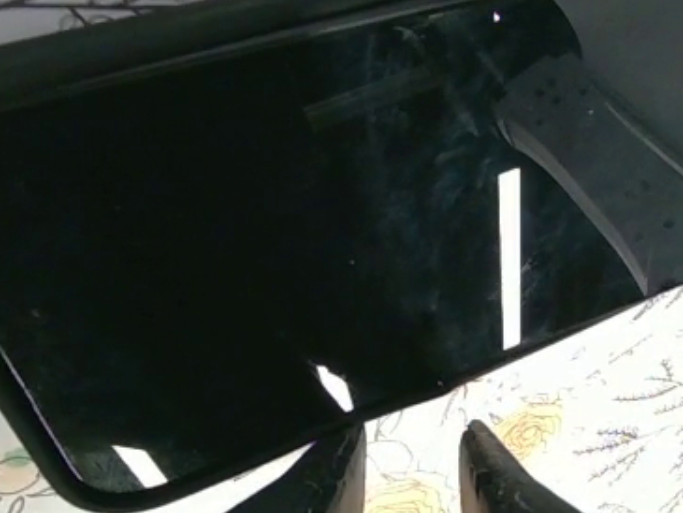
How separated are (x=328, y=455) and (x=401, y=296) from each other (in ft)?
0.096

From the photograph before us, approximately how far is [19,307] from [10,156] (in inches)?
0.79

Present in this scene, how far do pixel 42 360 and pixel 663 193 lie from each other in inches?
4.37

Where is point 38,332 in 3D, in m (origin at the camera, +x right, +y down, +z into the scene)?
(-0.040, 0.010, 0.101)

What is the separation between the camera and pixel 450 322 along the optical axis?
131mm

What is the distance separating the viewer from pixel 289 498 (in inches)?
3.76

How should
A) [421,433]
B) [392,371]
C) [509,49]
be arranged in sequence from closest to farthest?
[509,49] → [392,371] → [421,433]

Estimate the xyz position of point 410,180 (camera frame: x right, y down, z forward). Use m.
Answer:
(0.011, -0.012, 0.114)

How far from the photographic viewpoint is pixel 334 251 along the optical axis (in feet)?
0.375

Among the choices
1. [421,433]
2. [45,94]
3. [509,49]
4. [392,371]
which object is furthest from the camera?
[421,433]

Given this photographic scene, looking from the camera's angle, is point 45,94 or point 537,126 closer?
point 45,94

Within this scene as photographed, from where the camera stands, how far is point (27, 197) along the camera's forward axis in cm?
9.3

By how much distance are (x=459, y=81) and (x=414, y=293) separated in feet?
0.118

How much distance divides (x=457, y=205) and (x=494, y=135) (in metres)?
0.012

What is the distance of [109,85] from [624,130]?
8.4 cm

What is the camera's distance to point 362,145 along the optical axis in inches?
4.23

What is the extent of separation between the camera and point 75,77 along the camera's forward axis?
0.296 ft

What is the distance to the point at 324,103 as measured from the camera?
102 mm

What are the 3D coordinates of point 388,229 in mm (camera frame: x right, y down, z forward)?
(8, -4, 117)

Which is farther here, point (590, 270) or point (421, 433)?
point (421, 433)

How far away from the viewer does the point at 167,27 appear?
0.306 ft

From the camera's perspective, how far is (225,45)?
3.73 inches
